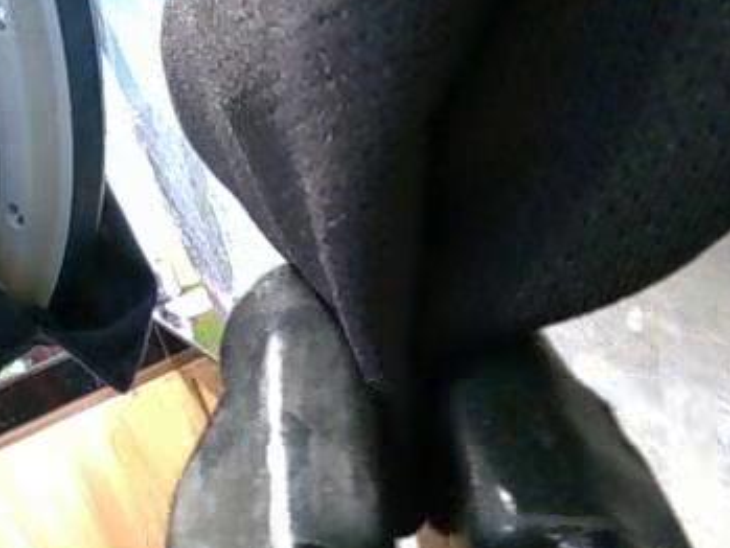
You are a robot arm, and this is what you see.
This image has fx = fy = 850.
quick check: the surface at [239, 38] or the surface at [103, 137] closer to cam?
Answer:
the surface at [239, 38]
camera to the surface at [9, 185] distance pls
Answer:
38.7 cm
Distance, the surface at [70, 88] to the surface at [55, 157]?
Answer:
3.4 cm
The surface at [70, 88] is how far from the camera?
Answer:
36.5 cm
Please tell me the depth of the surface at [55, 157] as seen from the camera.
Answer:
38.1 cm
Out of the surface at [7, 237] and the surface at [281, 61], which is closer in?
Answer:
the surface at [281, 61]
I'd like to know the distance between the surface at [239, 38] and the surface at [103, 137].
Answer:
32.9 cm
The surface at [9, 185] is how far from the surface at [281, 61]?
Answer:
35.9 cm
